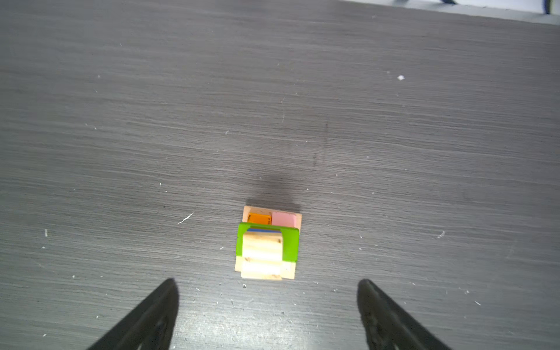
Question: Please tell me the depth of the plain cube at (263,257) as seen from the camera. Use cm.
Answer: About 14.5 centimeters from the camera.

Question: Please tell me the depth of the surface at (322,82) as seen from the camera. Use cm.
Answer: About 28.6 centimeters from the camera.

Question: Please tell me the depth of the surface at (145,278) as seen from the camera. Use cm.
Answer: About 25.7 centimeters from the camera.

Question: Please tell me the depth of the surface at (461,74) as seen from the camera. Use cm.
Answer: About 28.7 centimeters from the camera.

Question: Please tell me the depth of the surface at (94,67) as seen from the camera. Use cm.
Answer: About 28.9 centimeters from the camera.

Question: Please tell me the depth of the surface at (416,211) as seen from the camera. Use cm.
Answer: About 26.5 centimeters from the camera.

